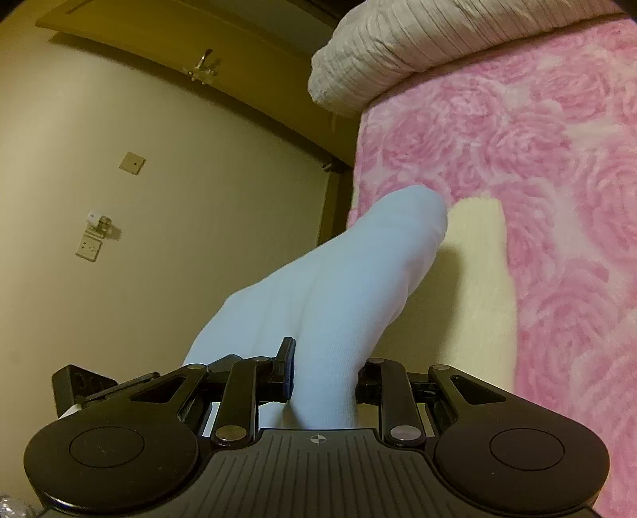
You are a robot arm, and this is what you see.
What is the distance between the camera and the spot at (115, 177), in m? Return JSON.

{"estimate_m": 0.915}

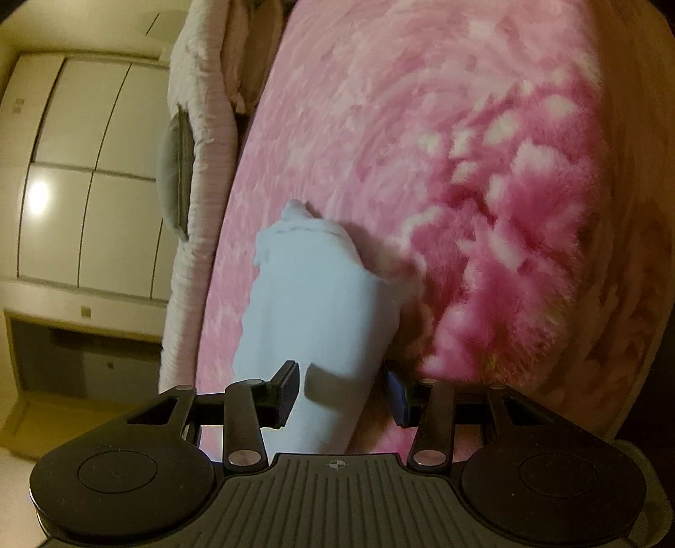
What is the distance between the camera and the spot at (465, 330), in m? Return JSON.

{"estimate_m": 0.127}

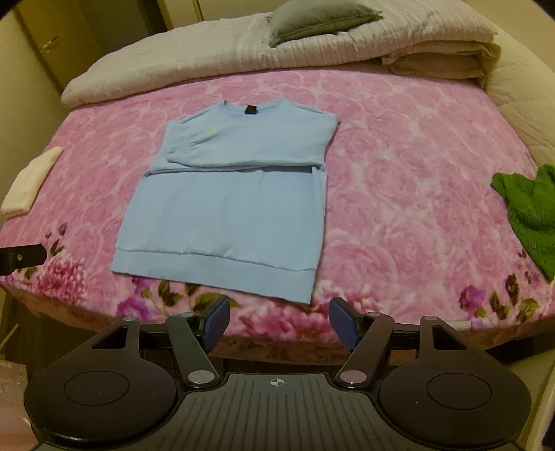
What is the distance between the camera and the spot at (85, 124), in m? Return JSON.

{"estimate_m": 0.814}

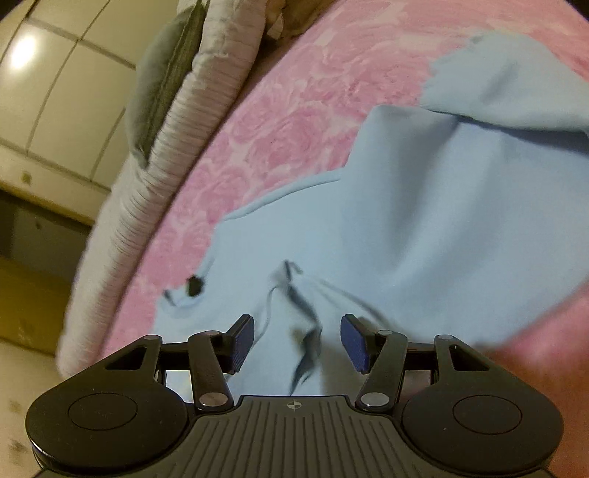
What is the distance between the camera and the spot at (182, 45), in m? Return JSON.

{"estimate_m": 0.386}

